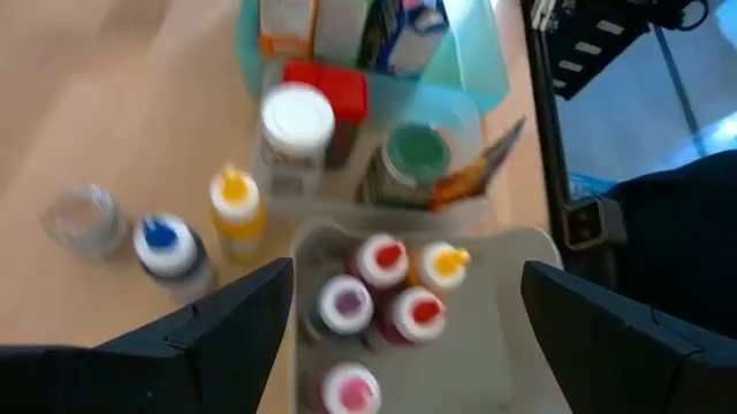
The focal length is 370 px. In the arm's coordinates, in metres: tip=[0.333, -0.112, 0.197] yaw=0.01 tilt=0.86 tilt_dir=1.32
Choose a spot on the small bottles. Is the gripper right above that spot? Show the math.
Small bottles: pixel (415, 315)
Going straight down, the gripper lands at: (335, 333)
Error right in the picture ≈ 0.045 m
Error up in the picture ≈ 0.012 m
Picture right, in the arm's axes = (cos(yaw), sin(yaw)) = (cos(0.01), sin(0.01)) = (1.000, 0.010)
Picture up, in the arm's axes = (-sin(yaw), cos(yaw)) = (-0.010, 1.000)
Move = error right × picture right + error up × picture up = 0.045 × (1.000, 0.010) + 0.012 × (-0.010, 1.000) = (0.045, 0.012) m
New position = tip + move = (0.333, -0.112) + (0.045, 0.012) = (0.378, -0.100) m
Length of the move = √(0.045² + 0.012²) = 0.047 m
Lined up (within 0.02 m)? 0.047 ≥ 0.02, so no
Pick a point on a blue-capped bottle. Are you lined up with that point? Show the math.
Blue-capped bottle: pixel (167, 246)
Going straight down, the gripper lands at: (335, 333)
Error right in the picture ≈ -0.093 m
Error up in the picture ≈ 0.040 m
Picture right, in the arm's axes = (cos(yaw), sin(yaw)) = (cos(0.01), sin(0.01)) = (1.000, 0.010)
Picture up, in the arm's axes = (-sin(yaw), cos(yaw)) = (-0.010, 1.000)
Move = error right × picture right + error up × picture up = -0.093 × (1.000, 0.010) + 0.040 × (-0.010, 1.000) = (-0.093, 0.039) m
New position = tip + move = (0.333, -0.112) + (-0.093, 0.039) = (0.240, -0.073) m
Length of the move = √((-0.093)² + 0.039²) = 0.101 m
Lined up (within 0.02 m)? 0.101 ≥ 0.02, so no
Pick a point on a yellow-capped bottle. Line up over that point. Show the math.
Yellow-capped bottle: pixel (235, 206)
Going straight down, the gripper lands at: (335, 333)
Error right in the picture ≈ -0.062 m
Error up in the picture ≈ 0.068 m
Picture right, in the arm's axes = (cos(yaw), sin(yaw)) = (cos(0.01), sin(0.01)) = (1.000, 0.010)
Picture up, in the arm's axes = (-sin(yaw), cos(yaw)) = (-0.010, 1.000)
Move = error right × picture right + error up × picture up = -0.062 × (1.000, 0.010) + 0.068 × (-0.010, 1.000) = (-0.063, 0.067) m
New position = tip + move = (0.333, -0.112) + (-0.063, 0.067) = (0.270, -0.045) m
Length of the move = √((-0.063)² + 0.067²) = 0.092 m
Lined up before the move (within 0.02 m)? 0.092 ≥ 0.02, so no
